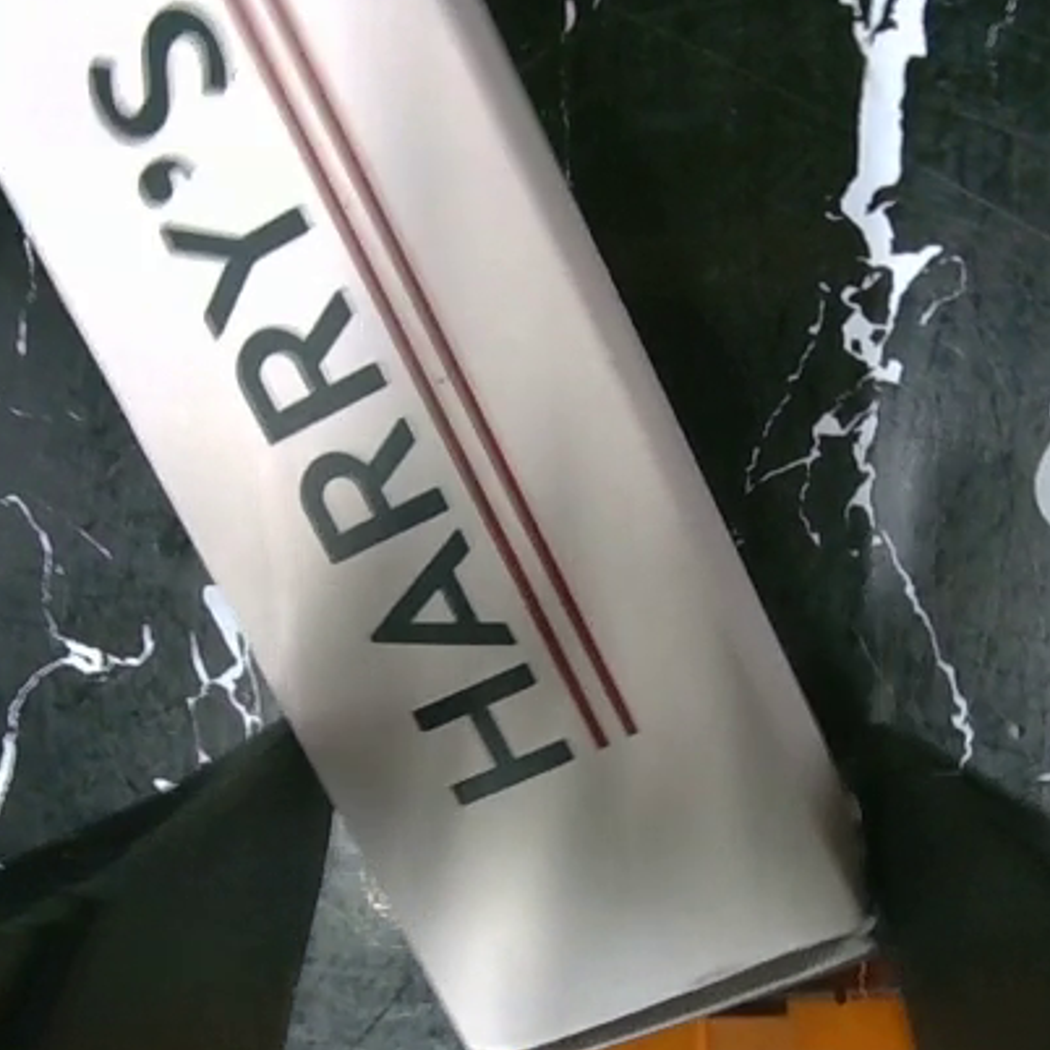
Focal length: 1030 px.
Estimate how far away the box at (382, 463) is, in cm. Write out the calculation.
Actual size ≈ 5.7 cm
Endpoints: (208, 558), (633, 329)
Size in the image = √((633 − 208)² + (558 − 329)²) = 483 px
Distance = focal length × actual size ÷ size in the image = 1030 × 5.7 ÷ 483 = 12.2 cm
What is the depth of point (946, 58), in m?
0.133
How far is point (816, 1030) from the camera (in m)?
0.154
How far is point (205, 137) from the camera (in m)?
0.111
